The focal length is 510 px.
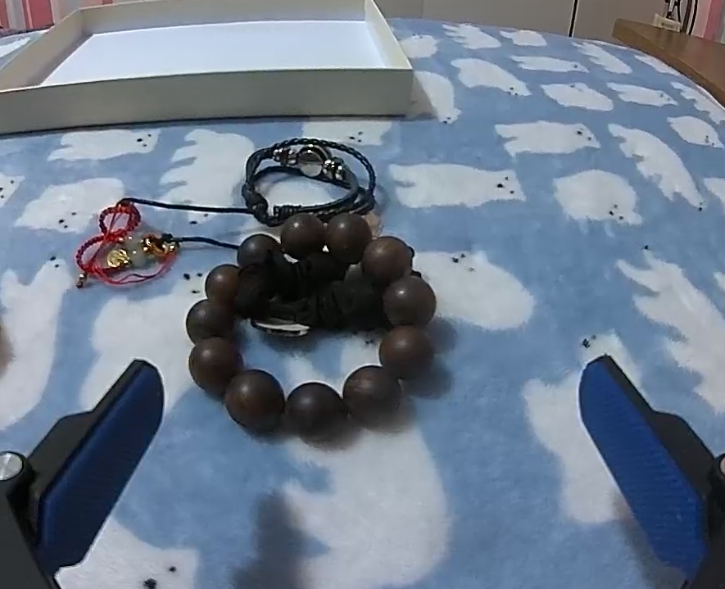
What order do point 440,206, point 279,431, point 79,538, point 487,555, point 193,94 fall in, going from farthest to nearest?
point 193,94 → point 440,206 → point 279,431 → point 487,555 → point 79,538

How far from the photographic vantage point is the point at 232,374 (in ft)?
0.54

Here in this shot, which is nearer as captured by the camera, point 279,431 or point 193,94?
point 279,431

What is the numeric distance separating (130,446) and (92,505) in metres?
0.02

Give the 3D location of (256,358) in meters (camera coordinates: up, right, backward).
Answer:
(-0.024, -0.039, -0.183)

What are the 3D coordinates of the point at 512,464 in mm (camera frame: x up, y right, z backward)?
(-58, 49, -156)

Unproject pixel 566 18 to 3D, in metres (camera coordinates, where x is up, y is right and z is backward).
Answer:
(0.702, 0.540, -1.093)

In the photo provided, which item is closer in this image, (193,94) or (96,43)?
(193,94)

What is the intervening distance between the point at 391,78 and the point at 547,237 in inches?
5.97

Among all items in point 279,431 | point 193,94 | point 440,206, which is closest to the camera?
point 279,431

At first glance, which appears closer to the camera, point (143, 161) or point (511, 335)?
point (511, 335)

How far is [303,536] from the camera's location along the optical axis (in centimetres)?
13.7

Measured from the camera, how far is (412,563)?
13.3 cm

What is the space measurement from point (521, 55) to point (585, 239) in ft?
0.92

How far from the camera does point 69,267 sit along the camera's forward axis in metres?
0.21

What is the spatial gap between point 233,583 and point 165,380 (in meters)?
0.08

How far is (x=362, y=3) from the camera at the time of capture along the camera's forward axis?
1.552 ft

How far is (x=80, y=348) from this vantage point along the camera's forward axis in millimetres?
177

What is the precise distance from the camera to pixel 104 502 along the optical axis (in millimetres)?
81

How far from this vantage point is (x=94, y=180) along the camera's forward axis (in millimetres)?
257

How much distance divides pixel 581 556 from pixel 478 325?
0.10 m

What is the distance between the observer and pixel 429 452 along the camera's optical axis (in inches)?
6.29
